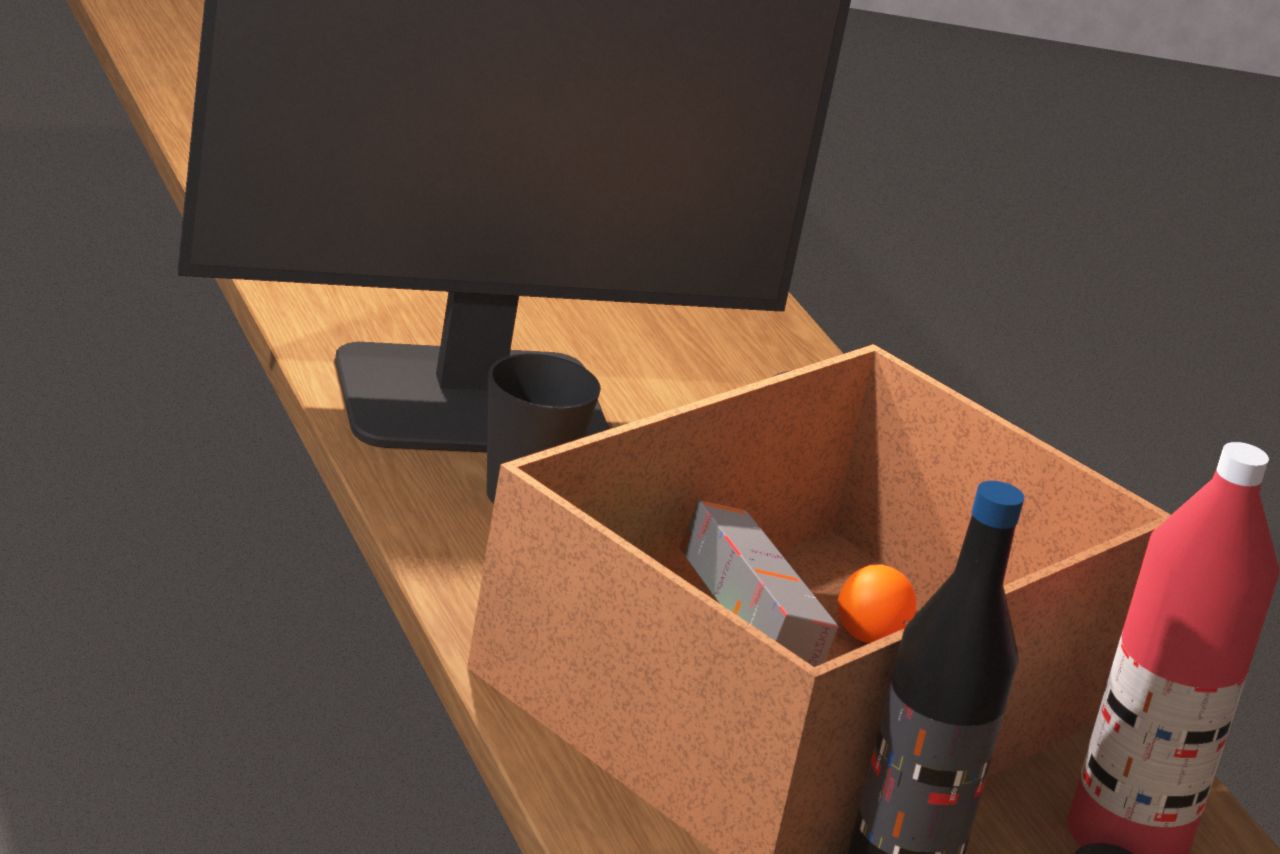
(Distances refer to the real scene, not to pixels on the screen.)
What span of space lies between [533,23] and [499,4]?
32 millimetres

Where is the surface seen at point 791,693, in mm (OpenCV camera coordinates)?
(97, 170, 1807)

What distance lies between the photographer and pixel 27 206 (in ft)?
13.635

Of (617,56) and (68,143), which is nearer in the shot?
(617,56)

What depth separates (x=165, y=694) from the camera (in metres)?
3.135

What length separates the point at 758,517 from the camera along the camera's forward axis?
2.210 m

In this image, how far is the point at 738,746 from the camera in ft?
6.083

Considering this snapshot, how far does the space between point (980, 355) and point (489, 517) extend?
2128 mm

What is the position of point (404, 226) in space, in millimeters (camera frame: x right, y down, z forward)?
(-191, -163, 2293)

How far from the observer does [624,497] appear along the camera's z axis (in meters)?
2.069

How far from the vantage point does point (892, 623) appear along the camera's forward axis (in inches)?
83.67

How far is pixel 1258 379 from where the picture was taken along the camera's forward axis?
4.348 meters

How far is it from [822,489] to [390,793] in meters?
0.953

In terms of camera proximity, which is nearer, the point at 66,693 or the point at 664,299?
the point at 664,299

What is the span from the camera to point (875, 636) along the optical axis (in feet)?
6.990

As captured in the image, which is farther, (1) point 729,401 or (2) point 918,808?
(1) point 729,401

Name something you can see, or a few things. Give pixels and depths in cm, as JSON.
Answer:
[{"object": "monitor", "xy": [503, 168], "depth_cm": 228.5}]

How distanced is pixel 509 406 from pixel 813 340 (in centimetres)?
50.0
